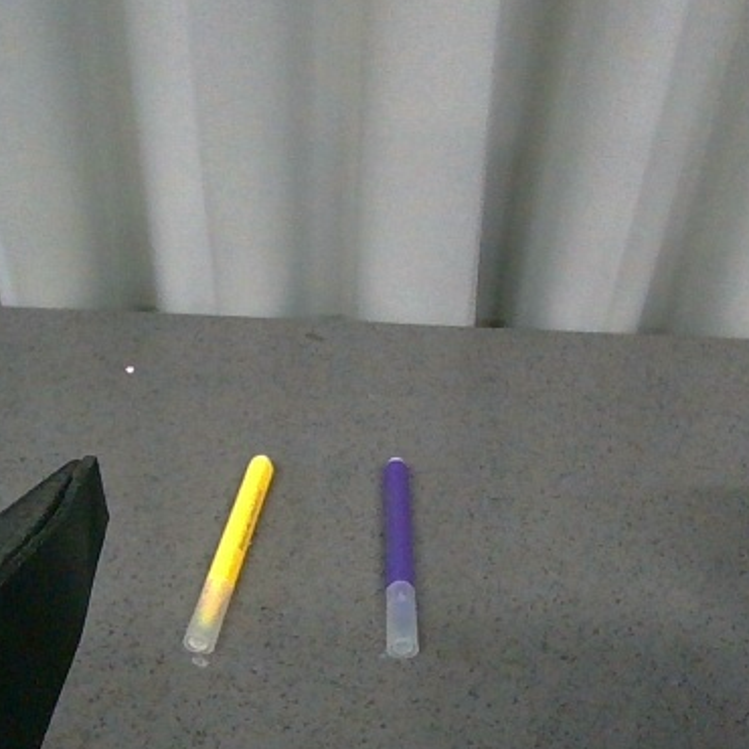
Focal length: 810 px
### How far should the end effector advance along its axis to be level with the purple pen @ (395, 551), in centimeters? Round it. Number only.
24

